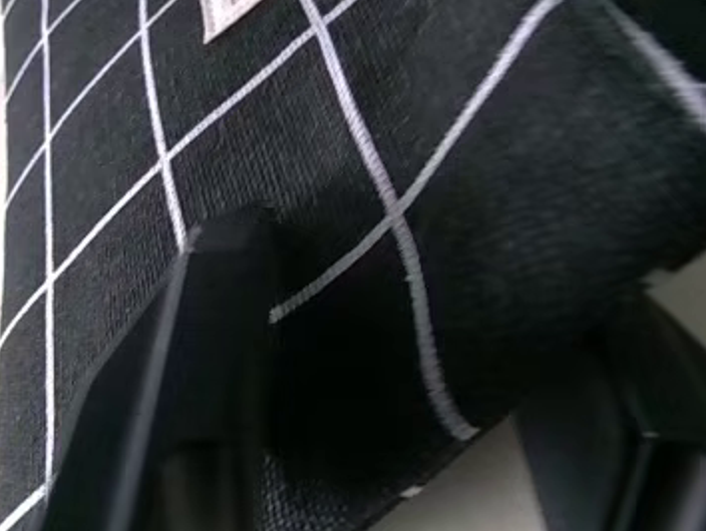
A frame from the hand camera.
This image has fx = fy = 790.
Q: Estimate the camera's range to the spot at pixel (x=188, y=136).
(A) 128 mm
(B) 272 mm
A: A
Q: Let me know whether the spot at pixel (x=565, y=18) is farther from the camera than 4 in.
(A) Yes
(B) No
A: B
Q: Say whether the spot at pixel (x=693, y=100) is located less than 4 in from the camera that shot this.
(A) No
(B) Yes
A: B
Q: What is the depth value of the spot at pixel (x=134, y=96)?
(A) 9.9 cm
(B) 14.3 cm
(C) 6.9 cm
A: B
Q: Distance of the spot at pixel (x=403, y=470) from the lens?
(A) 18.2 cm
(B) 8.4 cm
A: B
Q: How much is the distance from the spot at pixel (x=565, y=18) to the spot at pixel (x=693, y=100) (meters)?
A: 0.018 m
